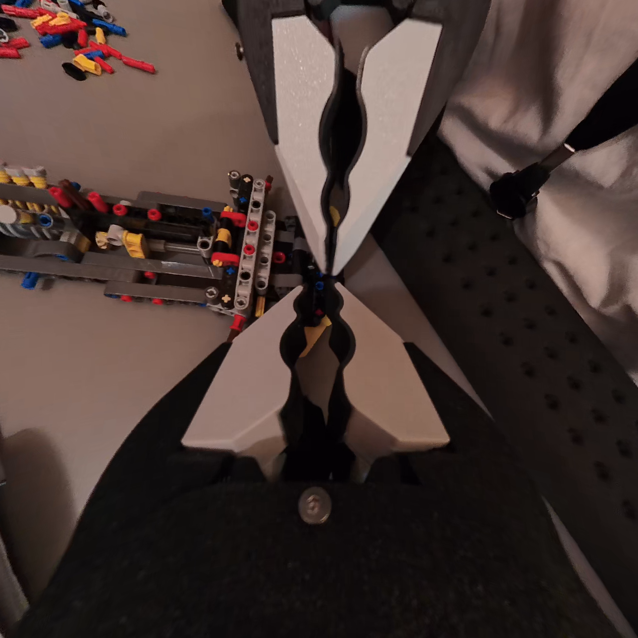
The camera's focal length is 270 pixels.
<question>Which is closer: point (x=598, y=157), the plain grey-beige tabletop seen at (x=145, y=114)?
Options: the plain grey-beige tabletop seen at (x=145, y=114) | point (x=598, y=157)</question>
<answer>point (x=598, y=157)</answer>
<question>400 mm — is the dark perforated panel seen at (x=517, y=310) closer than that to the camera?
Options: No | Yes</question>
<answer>Yes</answer>
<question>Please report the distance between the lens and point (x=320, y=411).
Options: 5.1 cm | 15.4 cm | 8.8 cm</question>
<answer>15.4 cm</answer>
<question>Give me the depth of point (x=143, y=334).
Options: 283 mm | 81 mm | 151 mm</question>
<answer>151 mm</answer>
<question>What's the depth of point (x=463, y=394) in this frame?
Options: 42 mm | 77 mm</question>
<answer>77 mm</answer>
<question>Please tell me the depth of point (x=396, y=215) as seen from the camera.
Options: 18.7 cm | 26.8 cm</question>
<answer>18.7 cm</answer>
